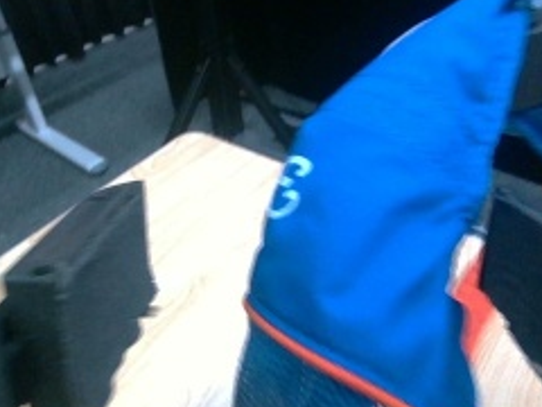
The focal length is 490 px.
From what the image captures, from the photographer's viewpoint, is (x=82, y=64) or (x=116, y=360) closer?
(x=116, y=360)

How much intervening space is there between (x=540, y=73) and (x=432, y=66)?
0.033 meters

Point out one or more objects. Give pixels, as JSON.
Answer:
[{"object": "bag", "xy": [391, 209]}]

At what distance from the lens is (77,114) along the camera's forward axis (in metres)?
1.903

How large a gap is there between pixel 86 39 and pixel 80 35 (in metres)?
0.045

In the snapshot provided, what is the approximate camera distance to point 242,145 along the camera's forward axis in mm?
1686

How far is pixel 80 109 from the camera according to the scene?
6.346ft

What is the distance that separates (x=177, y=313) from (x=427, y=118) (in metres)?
0.364

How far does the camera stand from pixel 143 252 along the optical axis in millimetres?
94

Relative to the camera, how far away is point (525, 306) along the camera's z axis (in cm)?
8.3

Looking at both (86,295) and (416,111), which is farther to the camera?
(416,111)

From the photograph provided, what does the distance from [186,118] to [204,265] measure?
114.5cm

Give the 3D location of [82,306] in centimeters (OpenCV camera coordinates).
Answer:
(-2.8, 1.5, 7.2)

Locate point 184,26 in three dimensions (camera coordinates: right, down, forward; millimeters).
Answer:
(-260, -530, 1461)

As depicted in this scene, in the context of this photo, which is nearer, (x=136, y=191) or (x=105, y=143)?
(x=136, y=191)

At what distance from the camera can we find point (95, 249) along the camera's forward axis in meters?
0.075

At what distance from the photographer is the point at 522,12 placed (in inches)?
4.32

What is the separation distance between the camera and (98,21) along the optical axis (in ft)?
7.399
